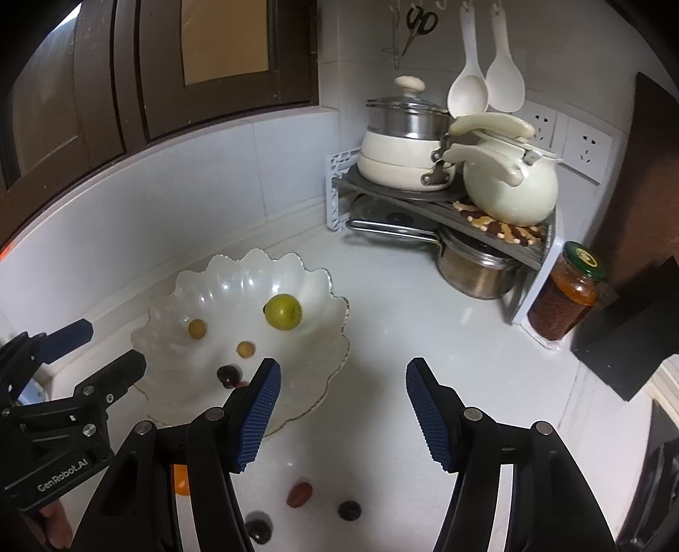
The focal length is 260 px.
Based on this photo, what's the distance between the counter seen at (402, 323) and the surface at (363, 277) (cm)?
11cm
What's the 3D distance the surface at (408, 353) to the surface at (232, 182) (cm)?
39cm
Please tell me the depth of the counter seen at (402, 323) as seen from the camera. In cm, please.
37cm
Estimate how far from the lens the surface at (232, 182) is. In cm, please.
39cm
